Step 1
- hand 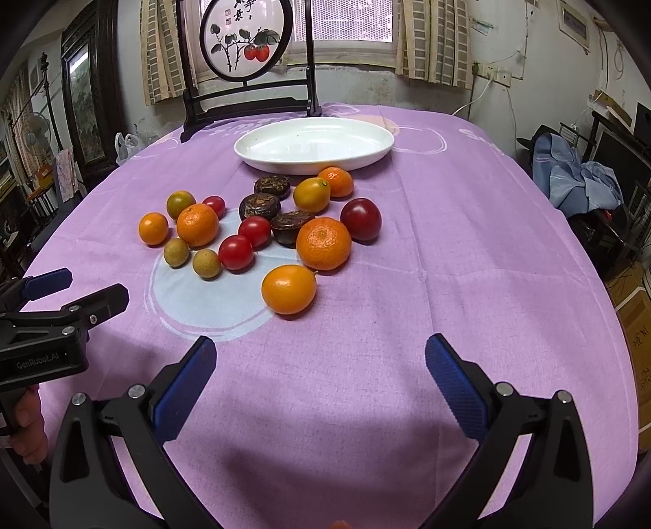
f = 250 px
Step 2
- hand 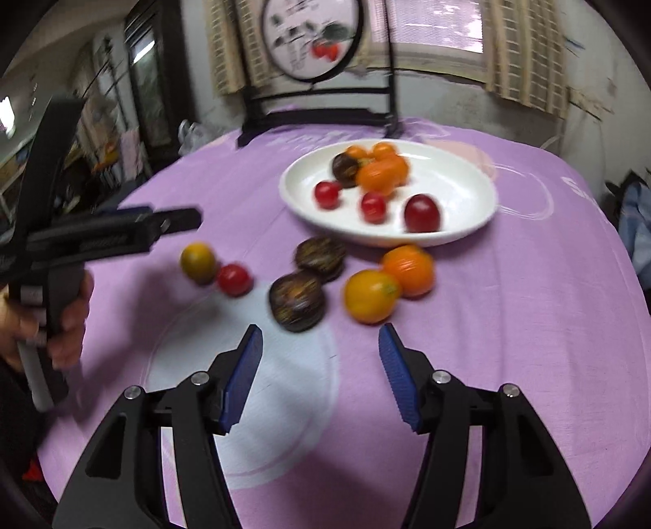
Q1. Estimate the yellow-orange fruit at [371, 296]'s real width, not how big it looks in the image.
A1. 4 cm

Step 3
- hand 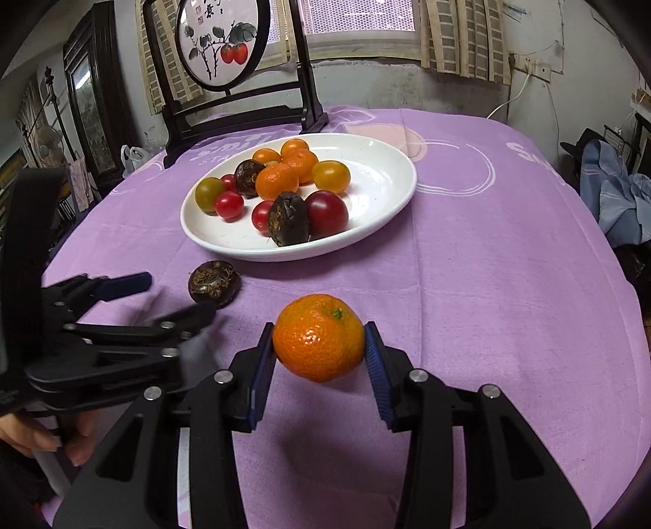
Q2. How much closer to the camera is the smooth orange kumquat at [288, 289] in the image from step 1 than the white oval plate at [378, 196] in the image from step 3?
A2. 8 cm

